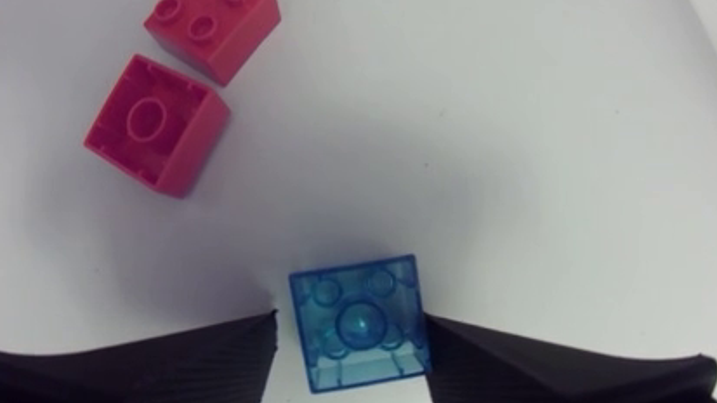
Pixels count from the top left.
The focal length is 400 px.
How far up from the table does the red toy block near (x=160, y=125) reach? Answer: 0.9 inches
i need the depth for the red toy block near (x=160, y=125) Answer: 3.8 inches
